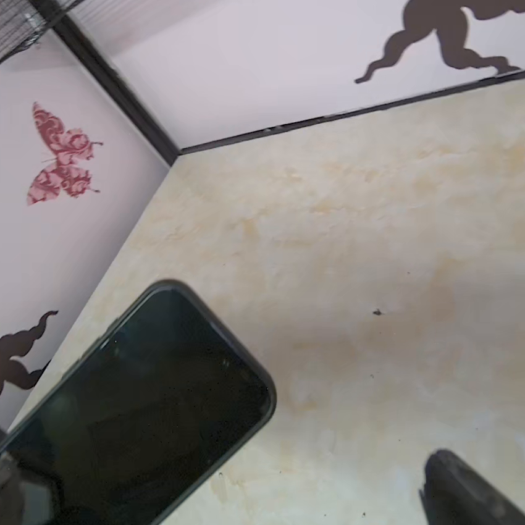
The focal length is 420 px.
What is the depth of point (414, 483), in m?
0.298
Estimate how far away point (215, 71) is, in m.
0.729
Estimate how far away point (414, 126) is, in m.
0.518
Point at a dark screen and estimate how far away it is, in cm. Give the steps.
Position in the image: (140, 420)
Opposite edges: (56, 384), (174, 509)
Span in pixels = sqrt((174 - 56)^2 + (509 - 384)^2) = 172 px
Physical span ≈ 7.4 cm
Depth = focal length * physical span / span in pixels = 420 * 7.4 / 172 = 18.1 cm
